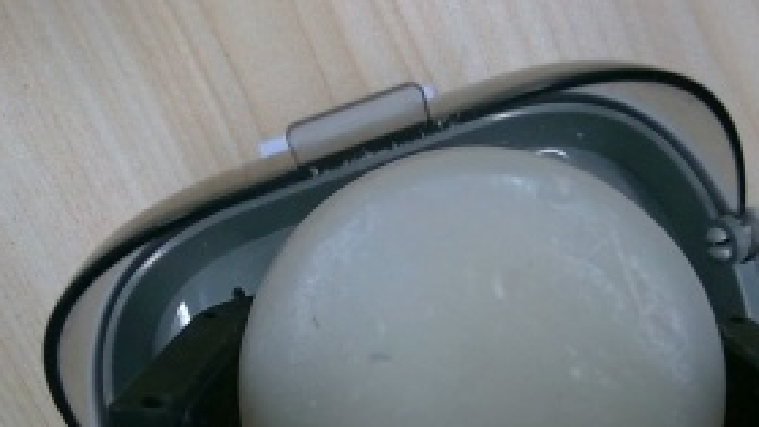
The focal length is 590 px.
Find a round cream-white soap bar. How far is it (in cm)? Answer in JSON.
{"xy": [482, 373], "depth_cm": 7.1}
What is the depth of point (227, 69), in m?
0.143
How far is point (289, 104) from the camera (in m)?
0.146
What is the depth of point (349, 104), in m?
0.144
